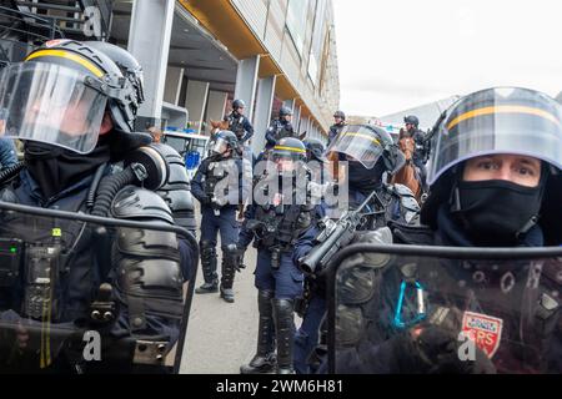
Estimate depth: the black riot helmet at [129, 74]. The camera is 2.33m from the black riot helmet at [129, 74].
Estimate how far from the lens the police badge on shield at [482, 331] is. Close to 1.50m.
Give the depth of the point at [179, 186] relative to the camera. Maybe 2.46m.
